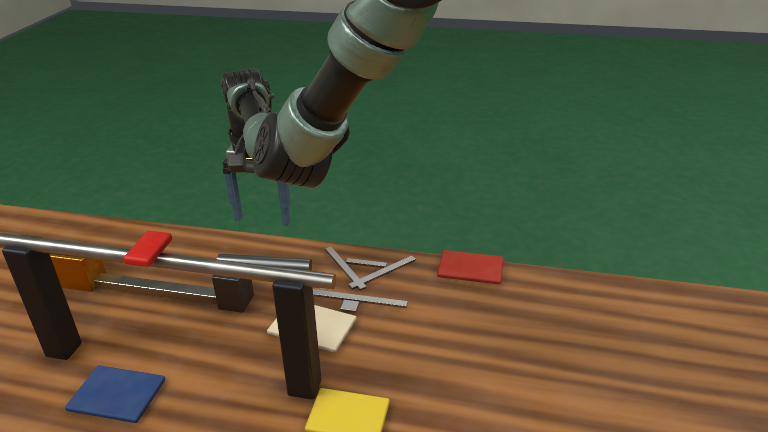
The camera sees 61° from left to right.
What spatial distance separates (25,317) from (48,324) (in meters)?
0.174

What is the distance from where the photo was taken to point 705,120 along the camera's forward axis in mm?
3644

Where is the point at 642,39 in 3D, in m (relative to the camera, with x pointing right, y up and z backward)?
(1.898, 1.296, -4.813)

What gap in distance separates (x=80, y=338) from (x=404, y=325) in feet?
1.787

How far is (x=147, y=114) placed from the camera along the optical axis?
3.838m

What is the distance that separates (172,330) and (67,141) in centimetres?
284.3

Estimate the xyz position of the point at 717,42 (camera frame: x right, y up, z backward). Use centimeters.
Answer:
(240.6, 125.2, -473.0)

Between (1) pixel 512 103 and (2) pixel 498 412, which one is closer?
(2) pixel 498 412

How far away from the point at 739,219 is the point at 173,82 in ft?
10.986

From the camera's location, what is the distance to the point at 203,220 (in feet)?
9.444

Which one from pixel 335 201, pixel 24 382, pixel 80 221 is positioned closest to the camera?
pixel 24 382

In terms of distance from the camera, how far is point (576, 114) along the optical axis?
12.266 feet

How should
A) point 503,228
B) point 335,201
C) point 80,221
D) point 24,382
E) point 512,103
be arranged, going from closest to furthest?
point 24,382 → point 80,221 → point 503,228 → point 335,201 → point 512,103

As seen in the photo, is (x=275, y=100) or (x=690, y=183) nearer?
(x=690, y=183)

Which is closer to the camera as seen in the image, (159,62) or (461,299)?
(461,299)

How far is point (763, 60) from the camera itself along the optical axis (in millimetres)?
4411

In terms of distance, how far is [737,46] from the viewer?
465.2 cm

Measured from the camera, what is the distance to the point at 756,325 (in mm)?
1115

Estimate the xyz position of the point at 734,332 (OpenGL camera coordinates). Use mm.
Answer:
(589, -196, -1102)

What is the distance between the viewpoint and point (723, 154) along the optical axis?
3308 millimetres

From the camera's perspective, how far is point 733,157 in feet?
10.762

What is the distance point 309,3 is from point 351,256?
464.3cm

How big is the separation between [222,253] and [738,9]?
4.867 meters
